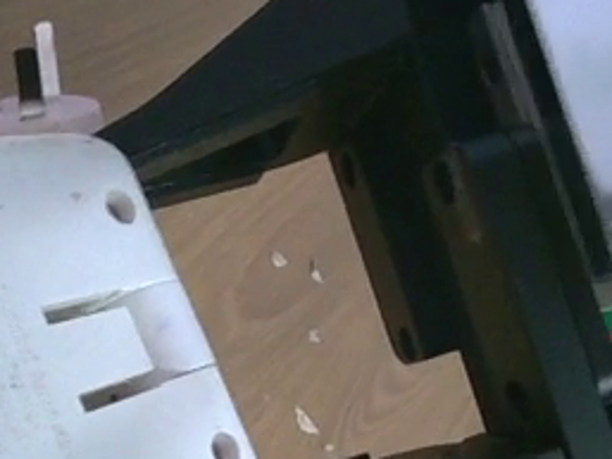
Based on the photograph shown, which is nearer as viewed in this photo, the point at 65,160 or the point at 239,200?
the point at 65,160

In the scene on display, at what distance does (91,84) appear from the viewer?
0.30 metres

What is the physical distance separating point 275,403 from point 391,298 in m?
0.13

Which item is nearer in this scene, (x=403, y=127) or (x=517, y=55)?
(x=517, y=55)

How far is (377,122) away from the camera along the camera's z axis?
7.42 inches

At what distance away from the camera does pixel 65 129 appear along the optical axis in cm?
23.9

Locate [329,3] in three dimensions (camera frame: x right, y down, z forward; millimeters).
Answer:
(4, -36, 159)

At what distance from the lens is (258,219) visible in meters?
0.35

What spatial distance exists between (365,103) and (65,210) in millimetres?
69

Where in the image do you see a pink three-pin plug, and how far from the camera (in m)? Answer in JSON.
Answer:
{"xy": [32, 117], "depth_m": 0.236}

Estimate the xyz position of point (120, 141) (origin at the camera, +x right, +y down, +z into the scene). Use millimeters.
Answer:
(-31, -14, 157)

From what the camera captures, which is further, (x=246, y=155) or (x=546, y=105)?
(x=246, y=155)

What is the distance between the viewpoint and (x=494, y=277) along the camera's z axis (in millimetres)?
152

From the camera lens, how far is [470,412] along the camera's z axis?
429 mm

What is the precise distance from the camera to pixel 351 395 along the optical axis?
0.36 m

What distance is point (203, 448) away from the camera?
5.24 inches

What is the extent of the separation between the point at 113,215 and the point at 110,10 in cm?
19.5

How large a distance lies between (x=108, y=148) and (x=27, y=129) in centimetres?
9.4
